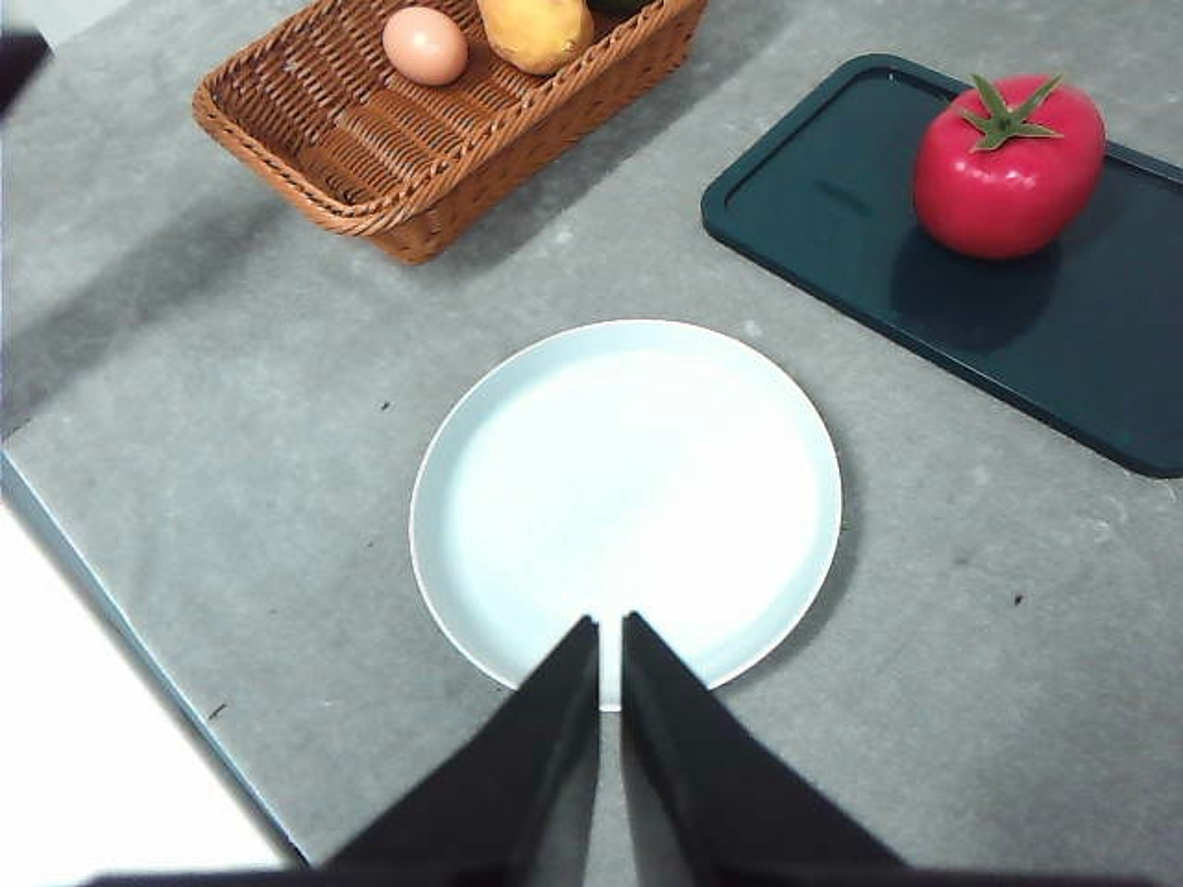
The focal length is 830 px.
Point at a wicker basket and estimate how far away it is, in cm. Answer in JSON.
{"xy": [392, 161], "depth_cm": 51.0}
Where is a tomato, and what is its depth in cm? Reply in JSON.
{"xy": [1008, 161], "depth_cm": 35.4}
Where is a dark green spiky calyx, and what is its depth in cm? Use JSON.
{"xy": [1008, 121], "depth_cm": 35.9}
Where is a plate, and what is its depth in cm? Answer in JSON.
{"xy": [638, 466], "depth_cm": 37.8}
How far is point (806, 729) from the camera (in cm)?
31.3
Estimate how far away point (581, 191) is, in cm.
47.9
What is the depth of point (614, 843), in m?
0.30
